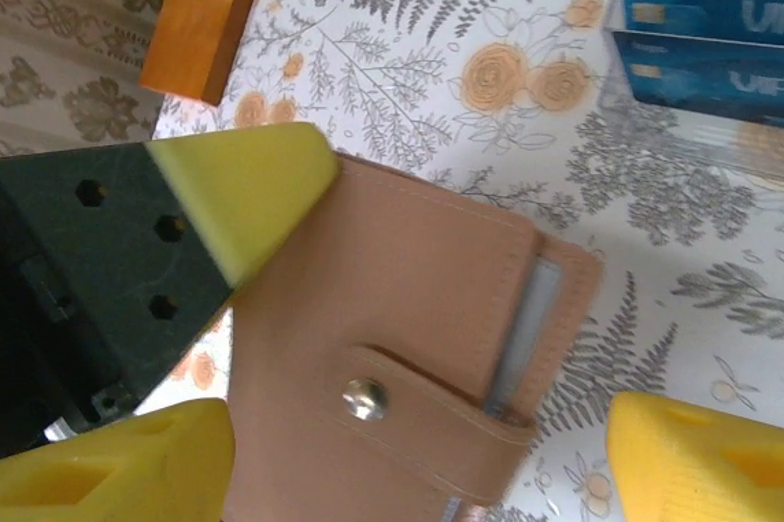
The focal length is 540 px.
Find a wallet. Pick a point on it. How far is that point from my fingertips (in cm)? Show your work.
Where the fingertips would meet: at (420, 422), depth ≈ 9.3 cm
Wallet: at (405, 332), depth ≈ 12.4 cm
Ahead = object depth − fingertip depth = 12.4 − 9.3 = 3.1 cm
Right of the fingertips ≈ -0.3 cm
Down from the fingertips ≈ -0.9 cm
Distance = √(ahead² + right² + down²) = √(3.1² + (-0.3)² + (-0.9)²) = 3.2 cm
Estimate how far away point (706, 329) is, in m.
0.217
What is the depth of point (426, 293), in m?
0.122
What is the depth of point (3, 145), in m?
0.493
